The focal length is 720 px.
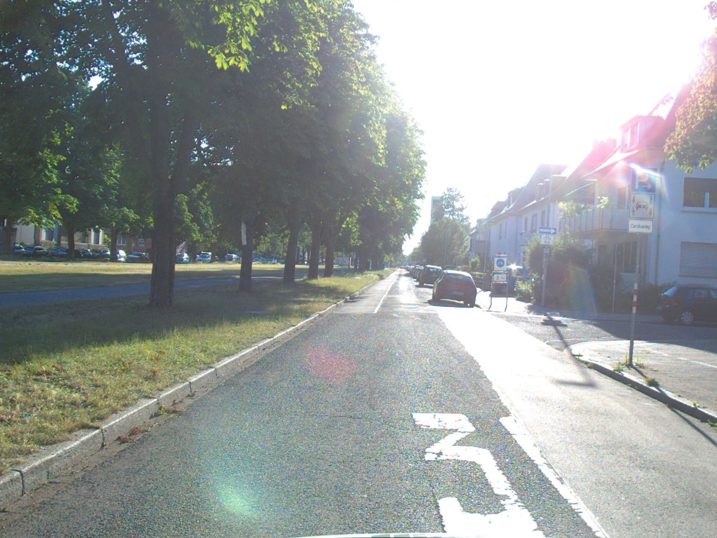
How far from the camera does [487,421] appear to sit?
759cm

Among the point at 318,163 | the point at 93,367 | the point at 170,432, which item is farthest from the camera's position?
the point at 318,163

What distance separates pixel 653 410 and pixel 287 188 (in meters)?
17.3

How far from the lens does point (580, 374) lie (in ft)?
38.5

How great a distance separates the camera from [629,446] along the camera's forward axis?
6694 millimetres

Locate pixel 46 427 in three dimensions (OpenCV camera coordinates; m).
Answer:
(-2.55, 1.24, 6.06)

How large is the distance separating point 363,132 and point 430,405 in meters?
17.6

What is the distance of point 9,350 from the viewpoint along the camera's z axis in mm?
9314

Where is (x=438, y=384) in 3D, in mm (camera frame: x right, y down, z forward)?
(1090, 1500, 9840)

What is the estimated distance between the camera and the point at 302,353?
12.7 metres

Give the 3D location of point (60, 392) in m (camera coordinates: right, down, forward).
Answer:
(-2.94, 1.16, 7.30)

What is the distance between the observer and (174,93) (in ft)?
52.6

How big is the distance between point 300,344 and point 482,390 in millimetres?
5721

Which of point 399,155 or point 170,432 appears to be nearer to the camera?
point 170,432

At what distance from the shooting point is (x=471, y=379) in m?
10.4

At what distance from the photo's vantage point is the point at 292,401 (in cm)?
860

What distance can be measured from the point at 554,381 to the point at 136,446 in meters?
6.40

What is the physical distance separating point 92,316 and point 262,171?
912 centimetres

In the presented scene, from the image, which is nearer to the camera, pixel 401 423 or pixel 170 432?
pixel 170 432

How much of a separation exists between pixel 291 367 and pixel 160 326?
3891mm

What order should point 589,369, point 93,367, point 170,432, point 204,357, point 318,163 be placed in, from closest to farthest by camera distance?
point 170,432 → point 93,367 → point 204,357 → point 589,369 → point 318,163

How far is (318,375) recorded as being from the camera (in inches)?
415

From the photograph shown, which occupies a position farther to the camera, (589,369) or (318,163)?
(318,163)
